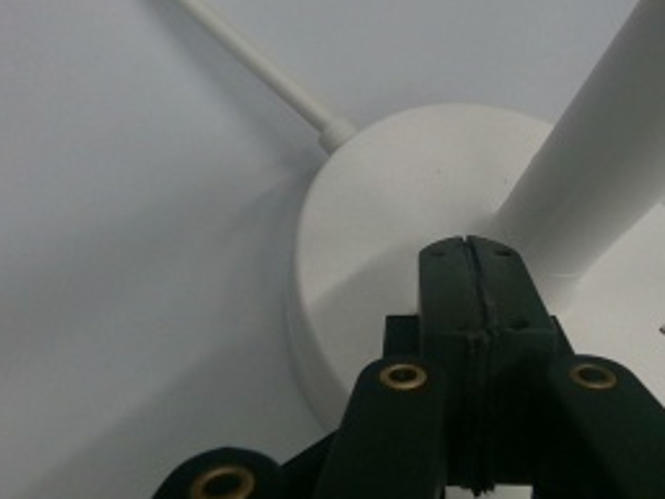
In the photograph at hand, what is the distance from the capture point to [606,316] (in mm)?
119

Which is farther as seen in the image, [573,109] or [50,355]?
[50,355]

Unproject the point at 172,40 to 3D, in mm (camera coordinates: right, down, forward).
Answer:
(-49, -66, 184)

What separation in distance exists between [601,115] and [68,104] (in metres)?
0.143

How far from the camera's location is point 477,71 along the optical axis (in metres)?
0.201

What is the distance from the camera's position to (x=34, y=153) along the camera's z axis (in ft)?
0.510

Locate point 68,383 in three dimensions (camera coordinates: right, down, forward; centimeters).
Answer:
(-5.5, 2.9, 12.7)

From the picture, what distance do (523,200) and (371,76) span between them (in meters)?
0.115

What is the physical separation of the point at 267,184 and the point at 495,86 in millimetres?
95

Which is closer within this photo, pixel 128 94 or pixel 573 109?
pixel 573 109

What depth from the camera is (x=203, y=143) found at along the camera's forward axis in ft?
0.540

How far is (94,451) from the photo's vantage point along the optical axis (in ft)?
0.397

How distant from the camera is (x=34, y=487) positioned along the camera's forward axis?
4.59 inches

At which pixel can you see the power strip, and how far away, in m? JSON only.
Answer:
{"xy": [407, 213], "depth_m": 0.125}

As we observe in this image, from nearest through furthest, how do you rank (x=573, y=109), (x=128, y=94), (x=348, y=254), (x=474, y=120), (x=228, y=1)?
(x=573, y=109), (x=348, y=254), (x=474, y=120), (x=128, y=94), (x=228, y=1)

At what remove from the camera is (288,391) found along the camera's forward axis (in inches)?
5.20

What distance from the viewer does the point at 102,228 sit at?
14.7 centimetres
